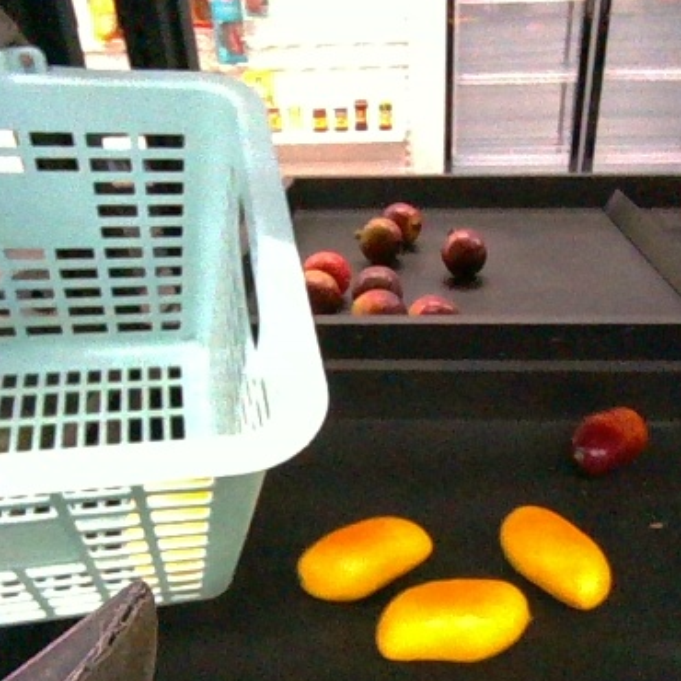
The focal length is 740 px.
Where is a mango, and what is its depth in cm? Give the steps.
Pixel: (451, 621)
Endpoints: (378, 621), (530, 621)
Span in pixels = 530 - 378 = 152 px
Physical span ≈ 11.7 cm
Distance from the camera = focal length · physical span / span in pixels = 740 · 11.7 / 152 = 57.0 cm
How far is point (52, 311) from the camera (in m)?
0.514
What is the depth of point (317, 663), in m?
0.531
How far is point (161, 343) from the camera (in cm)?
53.5
